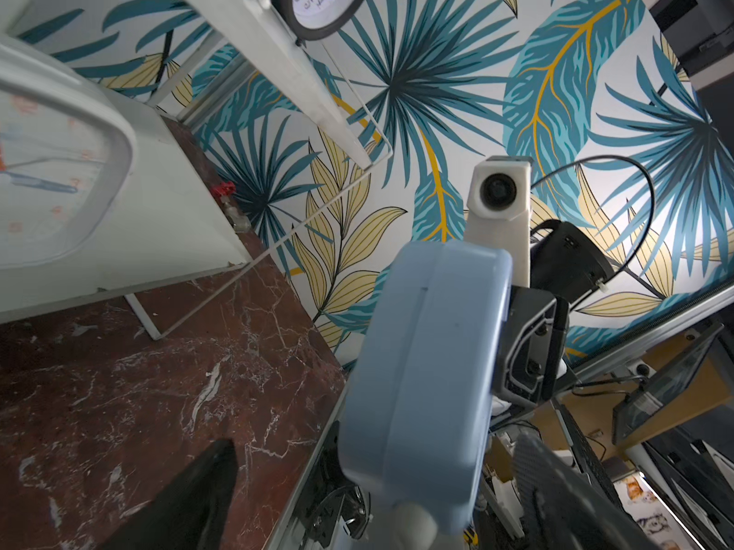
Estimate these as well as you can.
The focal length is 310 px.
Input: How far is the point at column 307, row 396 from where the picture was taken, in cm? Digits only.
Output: 59.3
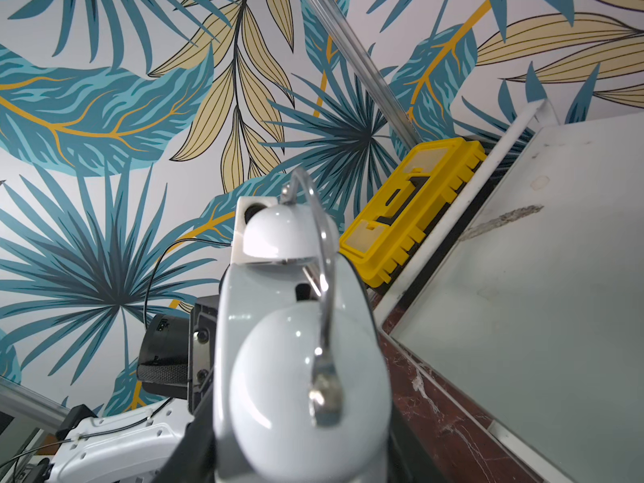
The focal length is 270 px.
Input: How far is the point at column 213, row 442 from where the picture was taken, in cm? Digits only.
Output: 6.8
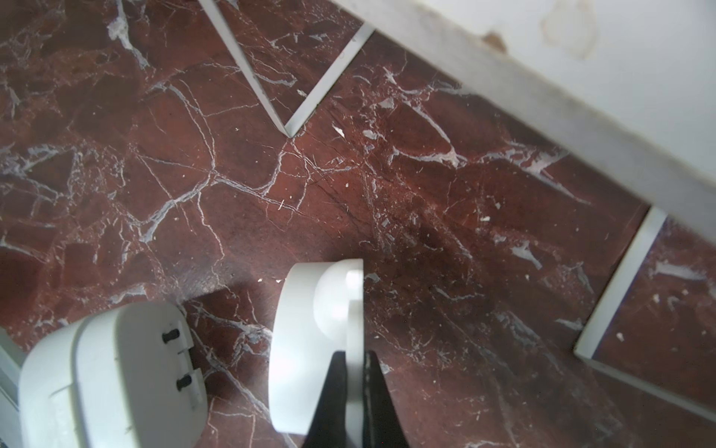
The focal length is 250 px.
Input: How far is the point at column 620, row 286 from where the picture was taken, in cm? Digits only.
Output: 19.2
